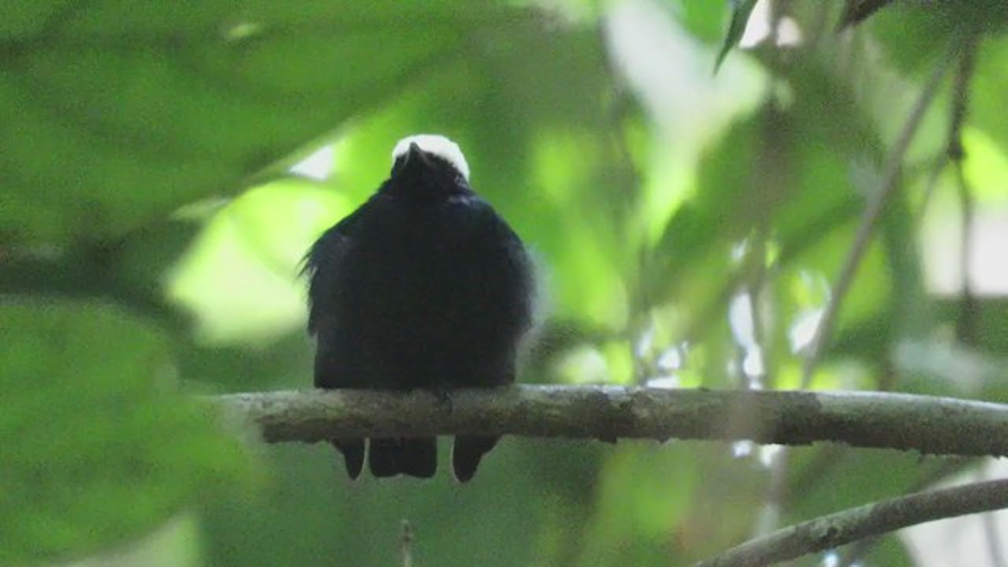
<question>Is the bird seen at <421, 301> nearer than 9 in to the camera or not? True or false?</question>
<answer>False</answer>
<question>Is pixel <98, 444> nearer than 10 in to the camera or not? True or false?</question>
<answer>True</answer>
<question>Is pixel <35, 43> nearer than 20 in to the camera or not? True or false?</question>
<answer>True</answer>
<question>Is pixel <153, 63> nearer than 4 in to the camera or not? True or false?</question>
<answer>False</answer>
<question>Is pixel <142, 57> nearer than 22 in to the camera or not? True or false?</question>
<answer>True</answer>
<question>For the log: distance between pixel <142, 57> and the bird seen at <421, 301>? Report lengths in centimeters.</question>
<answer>About 25.3 cm apart.</answer>
